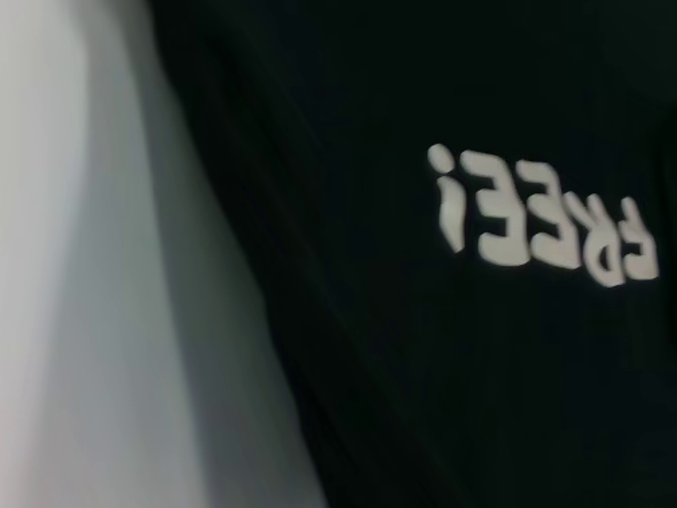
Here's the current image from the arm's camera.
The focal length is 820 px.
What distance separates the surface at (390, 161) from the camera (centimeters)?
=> about 32 centimeters
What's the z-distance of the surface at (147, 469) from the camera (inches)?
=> about 9 inches
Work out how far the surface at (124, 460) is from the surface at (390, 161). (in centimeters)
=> about 16 centimeters
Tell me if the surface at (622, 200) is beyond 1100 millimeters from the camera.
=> nope
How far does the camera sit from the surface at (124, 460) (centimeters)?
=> about 21 centimeters
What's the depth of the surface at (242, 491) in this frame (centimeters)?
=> about 23 centimeters
